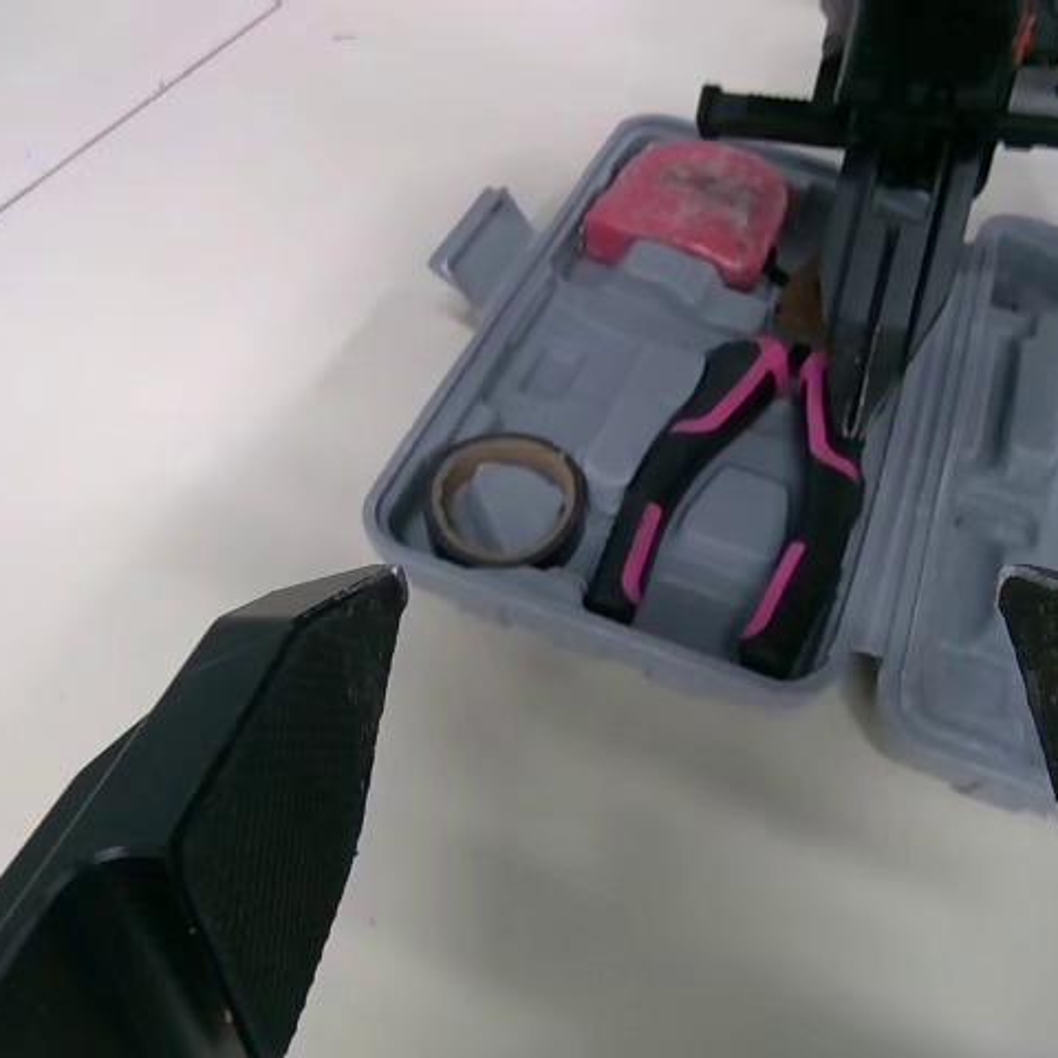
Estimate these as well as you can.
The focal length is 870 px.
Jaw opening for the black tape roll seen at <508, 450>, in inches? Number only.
1.6
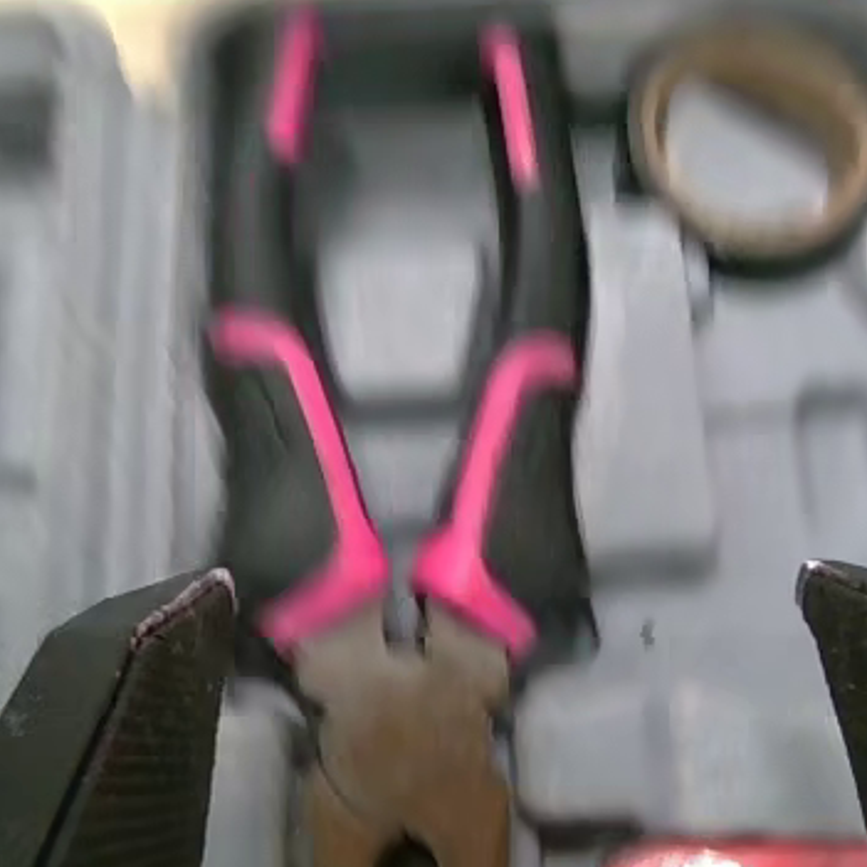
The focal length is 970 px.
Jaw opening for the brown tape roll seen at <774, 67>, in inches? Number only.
1.6
